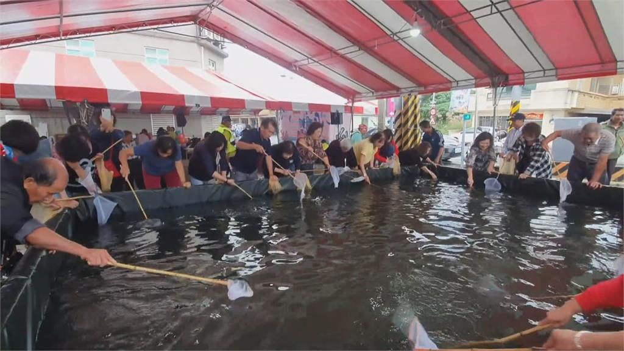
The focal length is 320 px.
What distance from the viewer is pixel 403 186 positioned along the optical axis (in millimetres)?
6090

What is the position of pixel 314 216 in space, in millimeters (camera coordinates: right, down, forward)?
(29, 545, 4285)

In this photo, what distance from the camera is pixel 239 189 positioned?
5.09m

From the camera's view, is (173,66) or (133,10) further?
(173,66)

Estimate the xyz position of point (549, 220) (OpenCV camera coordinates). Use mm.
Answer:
(2982, 570, 4004)

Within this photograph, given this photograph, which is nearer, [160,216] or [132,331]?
[132,331]

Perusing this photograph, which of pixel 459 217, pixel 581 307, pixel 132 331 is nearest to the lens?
pixel 581 307

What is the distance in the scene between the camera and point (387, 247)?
3.22 meters

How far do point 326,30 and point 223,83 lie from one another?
3613mm

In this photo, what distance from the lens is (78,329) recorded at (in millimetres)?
1934

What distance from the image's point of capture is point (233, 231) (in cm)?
367

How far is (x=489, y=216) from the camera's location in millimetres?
4230

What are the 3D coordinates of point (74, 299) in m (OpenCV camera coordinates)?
(-1.67, 0.87, 2.24)

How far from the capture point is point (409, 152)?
7203 mm

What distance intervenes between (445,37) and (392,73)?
85.1 inches

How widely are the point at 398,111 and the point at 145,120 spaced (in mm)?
9560

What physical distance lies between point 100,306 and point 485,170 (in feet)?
19.9

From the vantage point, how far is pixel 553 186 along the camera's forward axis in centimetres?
500

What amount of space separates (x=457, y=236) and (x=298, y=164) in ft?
10.2

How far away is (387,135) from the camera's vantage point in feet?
22.3

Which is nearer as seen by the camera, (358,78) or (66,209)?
(66,209)

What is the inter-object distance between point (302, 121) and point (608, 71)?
27.2 feet

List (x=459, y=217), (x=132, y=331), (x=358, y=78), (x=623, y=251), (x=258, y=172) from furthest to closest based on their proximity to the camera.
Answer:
(x=358, y=78), (x=258, y=172), (x=459, y=217), (x=623, y=251), (x=132, y=331)
